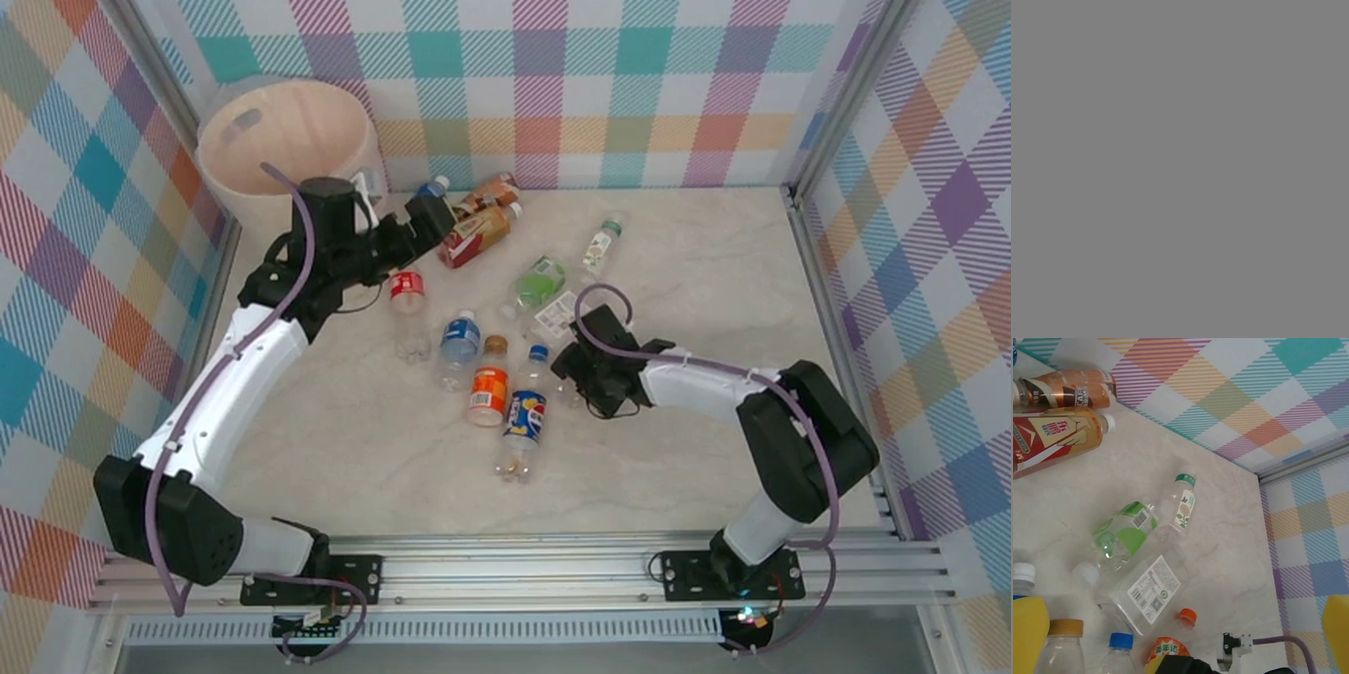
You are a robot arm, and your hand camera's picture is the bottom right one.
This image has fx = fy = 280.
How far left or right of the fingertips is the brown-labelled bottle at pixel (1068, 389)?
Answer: Estimate: 6.4 in to the left.
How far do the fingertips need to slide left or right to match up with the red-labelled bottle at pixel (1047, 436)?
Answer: My estimate is 6.4 in to the left.
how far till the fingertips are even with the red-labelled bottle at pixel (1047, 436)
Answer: 10.5 in more.
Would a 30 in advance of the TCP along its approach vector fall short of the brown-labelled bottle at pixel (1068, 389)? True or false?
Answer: false
